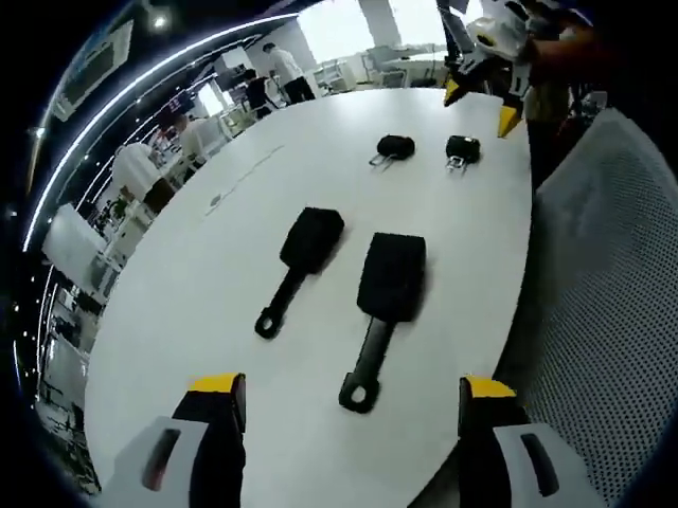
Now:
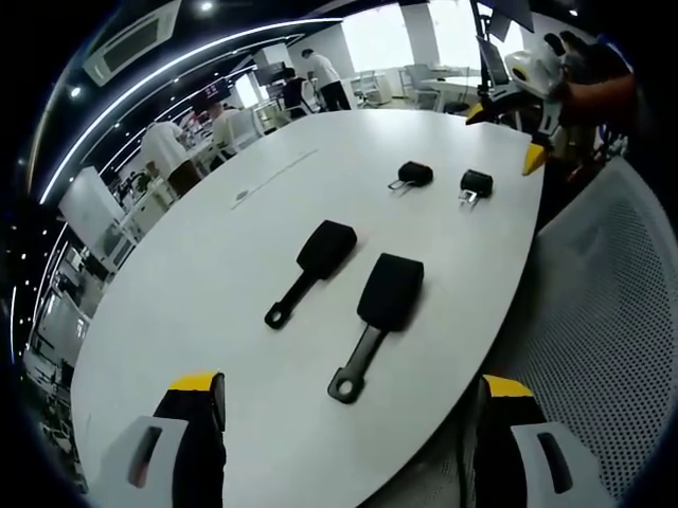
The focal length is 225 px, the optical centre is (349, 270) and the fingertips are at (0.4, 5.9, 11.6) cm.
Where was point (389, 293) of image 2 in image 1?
[390, 280]
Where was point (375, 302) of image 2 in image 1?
[376, 289]
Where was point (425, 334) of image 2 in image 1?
[437, 321]
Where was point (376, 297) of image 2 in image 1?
[376, 284]
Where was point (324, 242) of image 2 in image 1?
[308, 232]
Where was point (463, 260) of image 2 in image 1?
[463, 231]
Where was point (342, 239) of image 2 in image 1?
[327, 226]
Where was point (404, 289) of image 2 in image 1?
[406, 270]
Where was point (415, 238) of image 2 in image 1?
[407, 212]
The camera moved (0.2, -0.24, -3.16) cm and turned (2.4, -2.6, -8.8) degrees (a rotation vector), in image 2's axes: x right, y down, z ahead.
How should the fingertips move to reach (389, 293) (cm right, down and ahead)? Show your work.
Match in image 1: (390, 280)
Lens distortion: small
Without the rotation = (390, 280) rotated by (-2.4, 2.6, 8.8) degrees = (398, 297)
Disparity in x = 398 - 389 = 9 px, too small to triangulate
Depth by eye ≈ 21.1 cm
Right of the camera = (x - centre x) · depth / focal length = (389 - 349) · 21.1 / 225 = 3.8 cm
Down from the camera = (y - centre y) · depth / focal length = (293 - 270) · 21.1 / 225 = 2.2 cm
Offset = (right, down, depth) - fingertips = (3.8, 2.2, 21.1) - (0.4, 5.9, 11.6) = (3.4, -3.7, 9.5) cm
Would the fingertips close on that exact spot? no
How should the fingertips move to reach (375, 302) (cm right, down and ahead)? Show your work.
Match in image 1: (376, 289)
Lens distortion: small
Without the rotation = (376, 289) rotated by (-2.4, 2.6, 8.8) degrees = (383, 303)
Disparity in x = 383 - 375 = 8 px, too small to triangulate
Depth by eye ≈ 21.4 cm
Right of the camera = (x - centre x) · depth / focal length = (375 - 349) · 21.4 / 225 = 2.5 cm
Down from the camera = (y - centre y) · depth / focal length = (302 - 270) · 21.4 / 225 = 3.0 cm
Offset = (right, down, depth) - fingertips = (2.5, 3.0, 21.4) - (0.4, 5.9, 11.6) = (2.1, -2.9, 9.8) cm
Would the fingertips close on that exact spot? no
